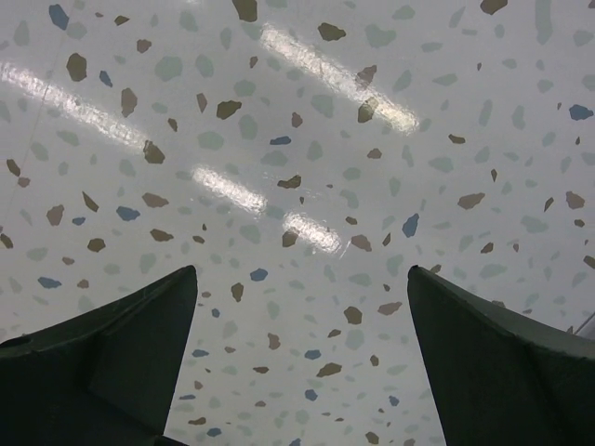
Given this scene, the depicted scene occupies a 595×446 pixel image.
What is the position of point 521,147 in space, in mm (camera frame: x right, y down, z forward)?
(173, -65, 290)

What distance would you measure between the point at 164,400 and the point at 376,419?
33.6 centimetres

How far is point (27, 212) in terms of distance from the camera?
0.299m

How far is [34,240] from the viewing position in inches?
12.10

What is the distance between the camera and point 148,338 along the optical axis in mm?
102

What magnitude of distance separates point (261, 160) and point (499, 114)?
18.8 cm

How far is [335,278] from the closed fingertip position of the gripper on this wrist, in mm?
182

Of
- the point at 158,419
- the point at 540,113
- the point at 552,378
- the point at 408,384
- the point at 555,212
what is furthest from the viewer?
the point at 408,384

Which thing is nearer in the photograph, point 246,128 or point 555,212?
point 246,128

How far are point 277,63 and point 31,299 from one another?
0.300 meters

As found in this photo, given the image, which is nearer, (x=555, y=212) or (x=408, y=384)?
(x=555, y=212)

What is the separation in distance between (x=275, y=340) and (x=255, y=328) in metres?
0.024

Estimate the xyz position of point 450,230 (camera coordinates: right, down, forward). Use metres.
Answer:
(0.125, 0.002, 0.314)

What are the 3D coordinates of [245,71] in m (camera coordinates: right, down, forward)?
(-0.043, -0.115, 0.266)

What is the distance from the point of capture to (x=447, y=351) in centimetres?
10.8

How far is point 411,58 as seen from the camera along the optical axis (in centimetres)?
26.5

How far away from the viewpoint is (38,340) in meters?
0.073

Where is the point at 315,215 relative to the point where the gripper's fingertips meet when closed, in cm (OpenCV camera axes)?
(1.0, -2.9, 15.7)

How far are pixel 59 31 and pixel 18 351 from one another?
0.279 m

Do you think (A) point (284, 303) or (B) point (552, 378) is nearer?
(B) point (552, 378)

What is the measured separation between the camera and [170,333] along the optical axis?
118mm

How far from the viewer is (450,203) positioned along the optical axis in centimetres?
30.5

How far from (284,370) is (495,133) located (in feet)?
0.934

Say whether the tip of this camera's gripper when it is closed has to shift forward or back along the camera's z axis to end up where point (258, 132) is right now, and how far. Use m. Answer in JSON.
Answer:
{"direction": "forward", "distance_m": 0.132}

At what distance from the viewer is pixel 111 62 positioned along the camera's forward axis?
26.1cm

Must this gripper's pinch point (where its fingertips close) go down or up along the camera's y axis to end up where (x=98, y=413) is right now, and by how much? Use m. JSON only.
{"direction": "down", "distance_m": 0.022}

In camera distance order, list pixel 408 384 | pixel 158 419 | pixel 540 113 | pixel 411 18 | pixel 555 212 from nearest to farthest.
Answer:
pixel 158 419
pixel 411 18
pixel 540 113
pixel 555 212
pixel 408 384
